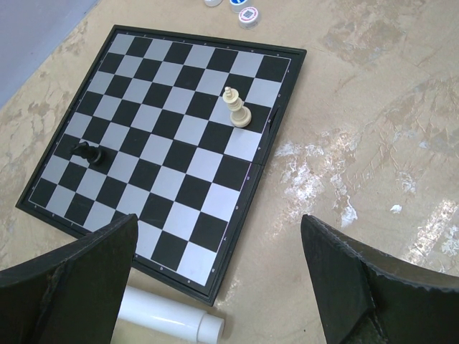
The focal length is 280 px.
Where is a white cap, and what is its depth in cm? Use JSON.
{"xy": [249, 16], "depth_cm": 39.5}
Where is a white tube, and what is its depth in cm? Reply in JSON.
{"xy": [147, 309], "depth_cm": 28.8}
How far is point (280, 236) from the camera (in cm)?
30.5
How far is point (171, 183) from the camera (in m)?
0.334
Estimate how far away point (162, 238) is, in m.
0.316
